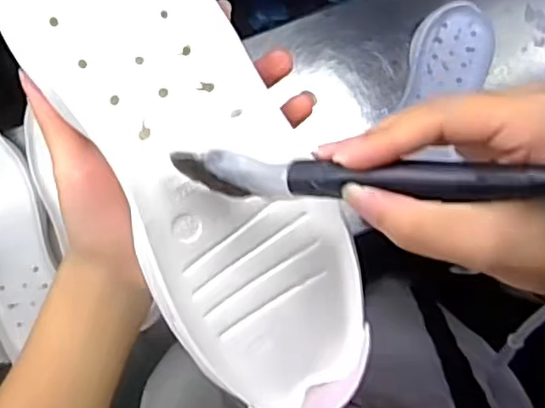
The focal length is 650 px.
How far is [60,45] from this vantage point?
10.59 inches

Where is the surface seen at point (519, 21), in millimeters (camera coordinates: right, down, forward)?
(247, -185, 676)

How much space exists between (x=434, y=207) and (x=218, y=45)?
11.9 cm

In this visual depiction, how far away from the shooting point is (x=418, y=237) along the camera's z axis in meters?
0.237

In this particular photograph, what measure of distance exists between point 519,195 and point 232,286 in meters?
0.144

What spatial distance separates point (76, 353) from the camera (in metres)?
0.315

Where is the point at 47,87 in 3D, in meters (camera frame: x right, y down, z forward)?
(-0.098, -0.050, 0.272)

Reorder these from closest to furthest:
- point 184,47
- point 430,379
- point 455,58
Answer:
point 184,47
point 430,379
point 455,58

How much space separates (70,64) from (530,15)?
0.547m

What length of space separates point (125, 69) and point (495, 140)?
154 millimetres

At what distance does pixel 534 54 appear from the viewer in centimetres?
67.2

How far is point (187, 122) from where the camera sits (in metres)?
0.297

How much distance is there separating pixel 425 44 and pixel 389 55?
42 mm

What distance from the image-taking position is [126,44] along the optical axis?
0.280 metres

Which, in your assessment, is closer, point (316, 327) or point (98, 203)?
point (98, 203)

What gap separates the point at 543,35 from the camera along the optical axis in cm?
67.6

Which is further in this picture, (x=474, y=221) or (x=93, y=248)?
(x=93, y=248)

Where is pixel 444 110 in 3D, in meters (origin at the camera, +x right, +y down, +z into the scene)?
(0.059, -0.033, 0.231)

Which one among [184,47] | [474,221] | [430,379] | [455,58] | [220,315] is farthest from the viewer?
[455,58]

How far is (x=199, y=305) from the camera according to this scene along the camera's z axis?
31.2 cm

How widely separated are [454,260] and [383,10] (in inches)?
19.19

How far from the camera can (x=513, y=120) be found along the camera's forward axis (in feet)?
0.736

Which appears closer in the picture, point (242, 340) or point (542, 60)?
point (242, 340)
